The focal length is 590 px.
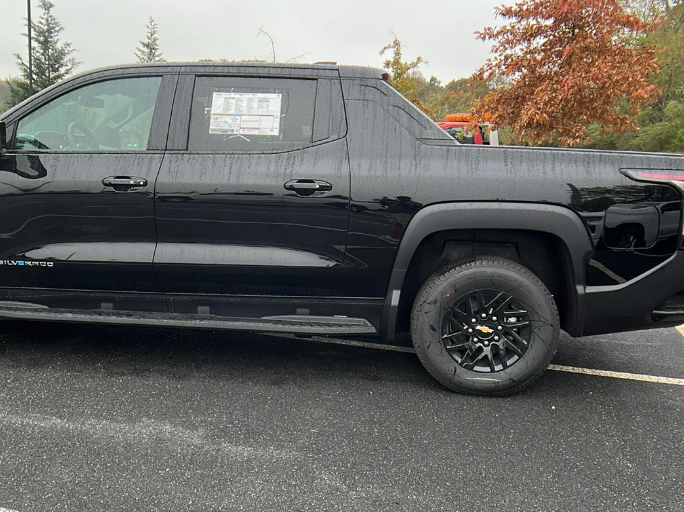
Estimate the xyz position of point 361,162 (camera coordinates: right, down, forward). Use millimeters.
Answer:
(104, -532, 3407)

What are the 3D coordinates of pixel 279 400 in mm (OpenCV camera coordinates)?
(-360, 818, 3301)

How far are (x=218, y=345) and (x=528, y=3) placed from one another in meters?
10.00

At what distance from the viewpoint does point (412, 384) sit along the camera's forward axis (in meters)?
3.67

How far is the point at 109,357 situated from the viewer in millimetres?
3747

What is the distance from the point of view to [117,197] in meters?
3.33

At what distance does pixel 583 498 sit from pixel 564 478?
148 mm

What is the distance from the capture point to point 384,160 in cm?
342

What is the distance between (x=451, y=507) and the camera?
2.44 m

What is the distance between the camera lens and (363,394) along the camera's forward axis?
3469 mm

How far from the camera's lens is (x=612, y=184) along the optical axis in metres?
3.37

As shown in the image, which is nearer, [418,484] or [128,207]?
[418,484]

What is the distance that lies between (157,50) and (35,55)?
9.39 metres

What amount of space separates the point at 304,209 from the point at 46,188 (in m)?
1.54

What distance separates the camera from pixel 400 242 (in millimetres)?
3396

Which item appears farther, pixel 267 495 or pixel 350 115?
pixel 350 115

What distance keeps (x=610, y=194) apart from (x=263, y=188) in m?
1.88

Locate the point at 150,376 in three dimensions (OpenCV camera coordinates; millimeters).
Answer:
(-1174, 742, 3490)

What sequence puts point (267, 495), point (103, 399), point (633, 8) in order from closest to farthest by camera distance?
1. point (267, 495)
2. point (103, 399)
3. point (633, 8)

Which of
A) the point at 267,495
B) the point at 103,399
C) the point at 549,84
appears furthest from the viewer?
the point at 549,84

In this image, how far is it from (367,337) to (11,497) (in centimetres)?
280

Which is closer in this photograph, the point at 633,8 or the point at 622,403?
the point at 622,403

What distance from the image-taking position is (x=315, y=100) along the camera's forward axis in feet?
11.6
